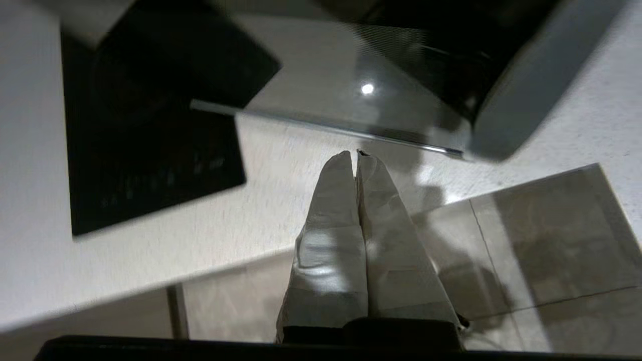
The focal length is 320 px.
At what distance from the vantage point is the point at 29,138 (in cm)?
56.5

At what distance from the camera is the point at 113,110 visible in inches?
20.14

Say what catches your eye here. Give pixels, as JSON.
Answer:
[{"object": "door", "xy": [401, 75]}]

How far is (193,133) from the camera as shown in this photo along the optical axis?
45.9cm

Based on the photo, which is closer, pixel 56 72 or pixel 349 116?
pixel 349 116

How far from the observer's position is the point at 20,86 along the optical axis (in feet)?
1.947

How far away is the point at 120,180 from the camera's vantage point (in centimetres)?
48.6

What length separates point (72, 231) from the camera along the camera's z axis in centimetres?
49.9

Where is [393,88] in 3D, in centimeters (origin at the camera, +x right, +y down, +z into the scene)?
(8.5, -11.2, 38.9)

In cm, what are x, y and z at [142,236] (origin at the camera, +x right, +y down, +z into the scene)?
(-25.7, 7.9, 46.1)

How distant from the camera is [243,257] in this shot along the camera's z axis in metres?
0.414

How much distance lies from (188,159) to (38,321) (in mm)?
348

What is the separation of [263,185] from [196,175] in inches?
4.01

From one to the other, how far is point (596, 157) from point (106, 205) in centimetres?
63.1

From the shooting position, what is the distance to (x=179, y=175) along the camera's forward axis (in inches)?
17.94

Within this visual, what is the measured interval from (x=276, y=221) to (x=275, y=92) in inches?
6.48

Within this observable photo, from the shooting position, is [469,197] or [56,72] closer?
[469,197]
